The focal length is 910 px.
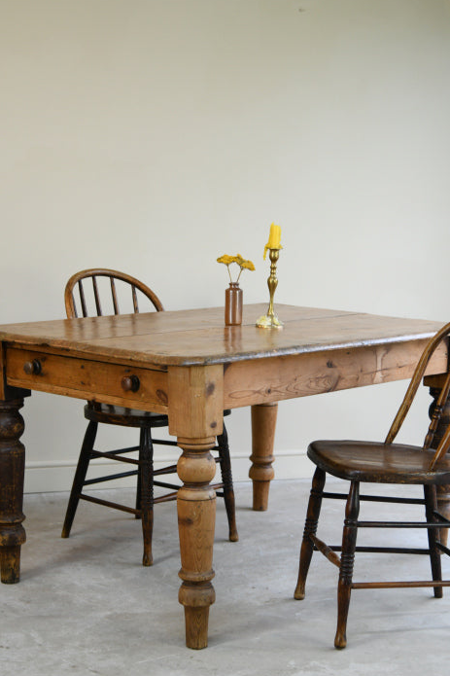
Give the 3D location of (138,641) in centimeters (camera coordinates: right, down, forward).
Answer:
(-23, 79, 240)

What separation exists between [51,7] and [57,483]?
199 centimetres

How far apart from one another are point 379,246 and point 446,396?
4.88ft

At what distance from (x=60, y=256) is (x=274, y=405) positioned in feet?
3.61

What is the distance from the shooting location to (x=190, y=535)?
2.30m

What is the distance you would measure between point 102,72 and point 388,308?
1.68m

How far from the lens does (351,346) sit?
2587mm

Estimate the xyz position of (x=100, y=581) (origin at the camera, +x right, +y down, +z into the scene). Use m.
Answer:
(-0.39, 0.76, 2.85)

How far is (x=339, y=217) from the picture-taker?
13.8ft

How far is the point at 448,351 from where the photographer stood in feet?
9.63

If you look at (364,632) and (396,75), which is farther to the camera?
(396,75)

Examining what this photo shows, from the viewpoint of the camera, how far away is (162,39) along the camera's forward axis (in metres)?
3.90

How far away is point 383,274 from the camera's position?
14.0 ft

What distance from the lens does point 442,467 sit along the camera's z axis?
2.41 meters

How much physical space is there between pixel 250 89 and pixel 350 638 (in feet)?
8.17

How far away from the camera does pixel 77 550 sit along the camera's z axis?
3.15 m

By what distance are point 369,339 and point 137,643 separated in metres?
1.05

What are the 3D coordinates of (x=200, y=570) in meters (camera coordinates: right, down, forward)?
(-0.06, 0.59, 2.33)

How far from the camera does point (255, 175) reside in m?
4.08

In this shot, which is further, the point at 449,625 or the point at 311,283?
the point at 311,283

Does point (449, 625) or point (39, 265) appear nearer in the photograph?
point (449, 625)
